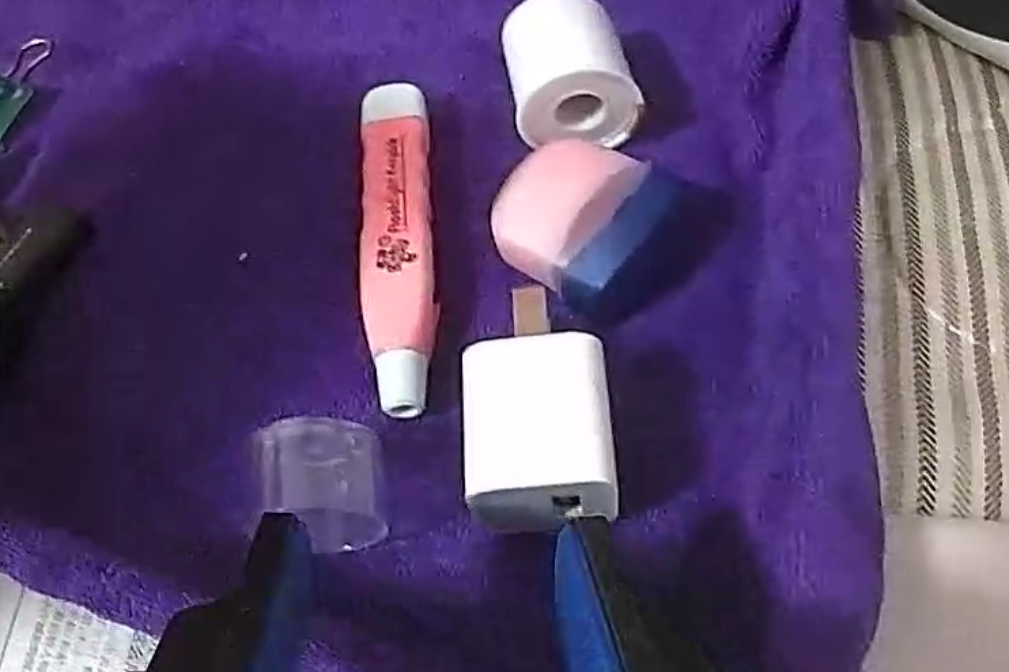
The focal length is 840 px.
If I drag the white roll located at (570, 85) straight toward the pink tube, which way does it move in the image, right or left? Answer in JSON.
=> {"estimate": "left"}
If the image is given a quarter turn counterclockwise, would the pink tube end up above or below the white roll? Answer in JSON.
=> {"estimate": "below"}
